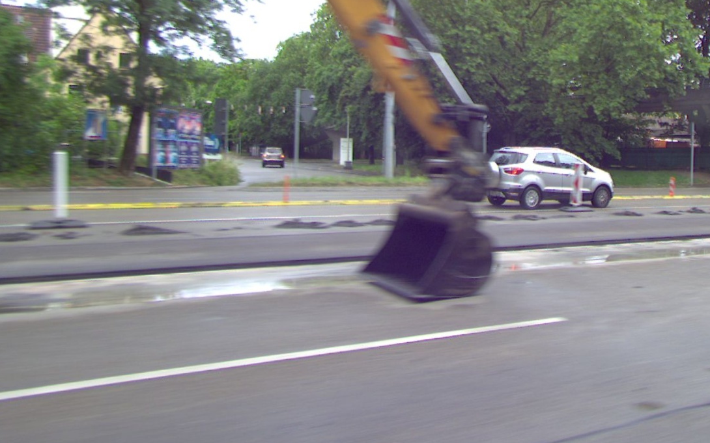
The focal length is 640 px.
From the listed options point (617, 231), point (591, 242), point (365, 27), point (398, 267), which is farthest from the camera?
point (617, 231)

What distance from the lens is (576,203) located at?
16.3m

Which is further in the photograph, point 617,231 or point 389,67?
point 617,231

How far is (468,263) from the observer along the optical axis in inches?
264

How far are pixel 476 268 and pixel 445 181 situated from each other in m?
1.00

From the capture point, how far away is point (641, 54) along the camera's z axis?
30.0 m

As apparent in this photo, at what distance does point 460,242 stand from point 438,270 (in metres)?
0.39

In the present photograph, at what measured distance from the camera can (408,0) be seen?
21.5 feet

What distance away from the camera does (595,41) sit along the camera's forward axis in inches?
1490

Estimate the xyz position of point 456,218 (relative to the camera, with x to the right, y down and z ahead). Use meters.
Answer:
(1.05, -0.02, 6.60)

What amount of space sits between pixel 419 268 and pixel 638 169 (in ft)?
116

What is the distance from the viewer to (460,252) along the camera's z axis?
22.0ft

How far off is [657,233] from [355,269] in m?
7.48

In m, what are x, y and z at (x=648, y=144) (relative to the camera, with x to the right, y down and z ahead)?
(22.79, -5.62, 47.32)

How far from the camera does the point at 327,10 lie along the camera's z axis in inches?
259

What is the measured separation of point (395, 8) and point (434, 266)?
104 inches

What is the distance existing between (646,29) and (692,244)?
23097 millimetres

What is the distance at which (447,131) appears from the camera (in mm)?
7040

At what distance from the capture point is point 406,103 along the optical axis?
6921mm

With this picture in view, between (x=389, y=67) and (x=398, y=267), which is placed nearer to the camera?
(x=389, y=67)

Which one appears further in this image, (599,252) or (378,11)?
(599,252)

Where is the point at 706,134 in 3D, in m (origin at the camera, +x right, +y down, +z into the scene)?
(25.42, -5.90, 43.38)

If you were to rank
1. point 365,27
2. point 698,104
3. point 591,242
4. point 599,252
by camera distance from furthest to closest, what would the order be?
point 698,104 → point 591,242 → point 599,252 → point 365,27
